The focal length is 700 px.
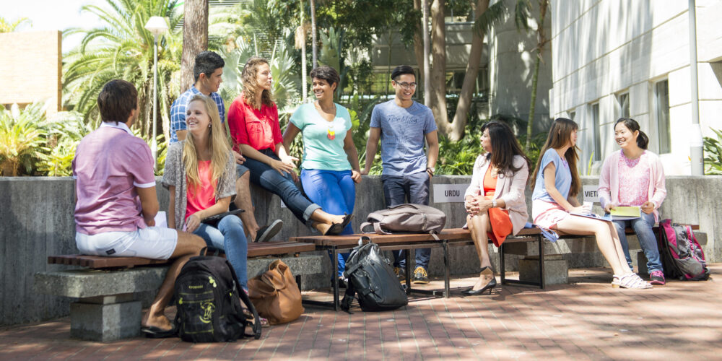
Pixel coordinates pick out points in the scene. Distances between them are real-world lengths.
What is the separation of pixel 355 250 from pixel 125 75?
33.2 m

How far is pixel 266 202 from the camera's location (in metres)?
7.42

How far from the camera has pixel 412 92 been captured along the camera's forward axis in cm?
775

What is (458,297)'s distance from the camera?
6934mm

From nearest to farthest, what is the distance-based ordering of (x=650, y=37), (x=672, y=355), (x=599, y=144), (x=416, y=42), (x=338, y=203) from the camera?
(x=672, y=355) < (x=338, y=203) < (x=650, y=37) < (x=599, y=144) < (x=416, y=42)

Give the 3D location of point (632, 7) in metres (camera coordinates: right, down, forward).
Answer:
(6.07, -3.86, 15.55)

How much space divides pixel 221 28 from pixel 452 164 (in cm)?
2326

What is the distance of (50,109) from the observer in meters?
33.9

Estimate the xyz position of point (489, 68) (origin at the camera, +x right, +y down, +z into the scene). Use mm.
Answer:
(6839, -5919, 36969)

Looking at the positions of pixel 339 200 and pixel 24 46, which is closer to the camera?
pixel 339 200

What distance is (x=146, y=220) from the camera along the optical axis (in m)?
5.14

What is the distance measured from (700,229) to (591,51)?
9.75 metres

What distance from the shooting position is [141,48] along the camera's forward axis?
37938mm

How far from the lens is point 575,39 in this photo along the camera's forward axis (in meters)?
19.5

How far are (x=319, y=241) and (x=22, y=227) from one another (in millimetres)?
2561

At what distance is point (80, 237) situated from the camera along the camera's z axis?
16.1 feet

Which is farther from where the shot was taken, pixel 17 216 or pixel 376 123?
pixel 376 123

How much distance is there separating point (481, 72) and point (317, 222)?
33.7 m

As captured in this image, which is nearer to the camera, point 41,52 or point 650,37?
point 650,37

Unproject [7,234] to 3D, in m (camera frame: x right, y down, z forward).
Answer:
(-3.00, 0.46, 5.91)

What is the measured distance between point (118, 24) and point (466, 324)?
38.7 m

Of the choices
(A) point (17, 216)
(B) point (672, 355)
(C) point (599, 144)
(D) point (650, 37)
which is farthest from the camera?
(C) point (599, 144)

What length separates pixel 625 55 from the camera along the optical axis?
16.0 meters
